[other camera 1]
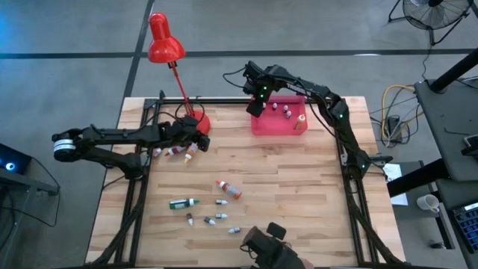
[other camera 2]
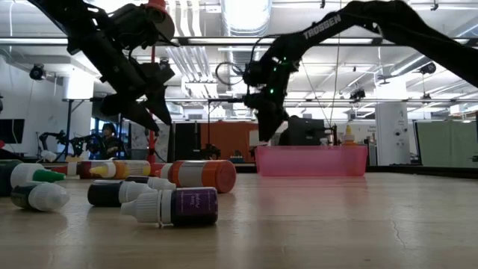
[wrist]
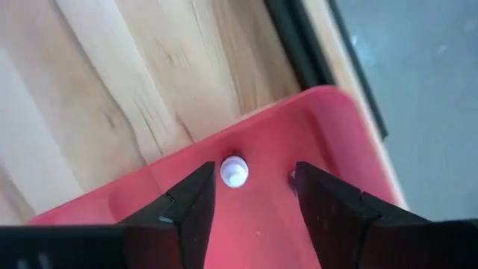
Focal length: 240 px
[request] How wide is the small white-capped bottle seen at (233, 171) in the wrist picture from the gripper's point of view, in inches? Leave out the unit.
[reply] 0.7
